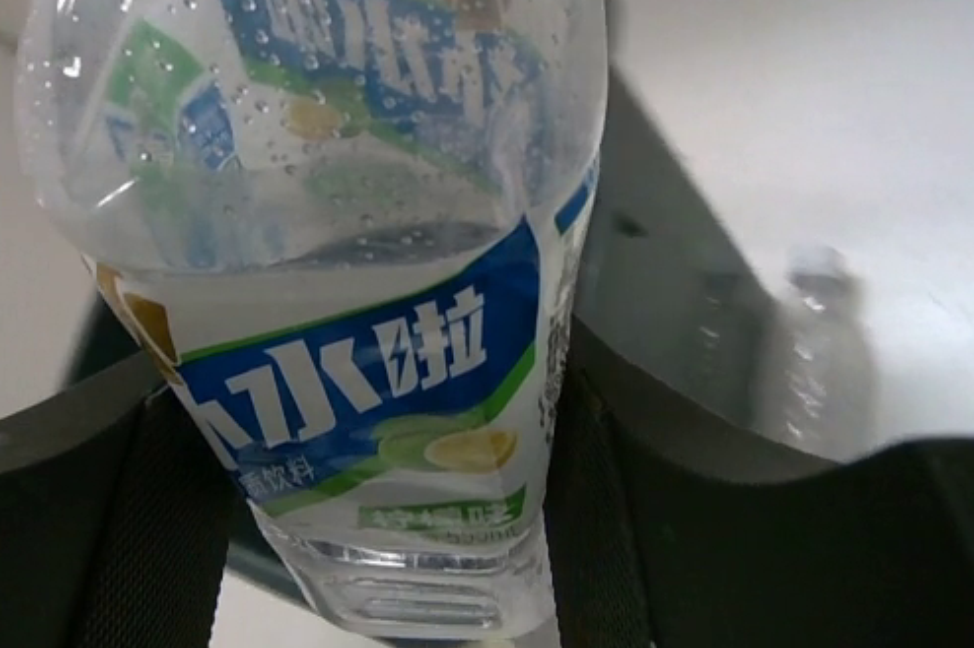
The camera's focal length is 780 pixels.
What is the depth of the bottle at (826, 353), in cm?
53.8
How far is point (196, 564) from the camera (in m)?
0.11
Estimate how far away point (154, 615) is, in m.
0.09
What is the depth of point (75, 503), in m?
0.07
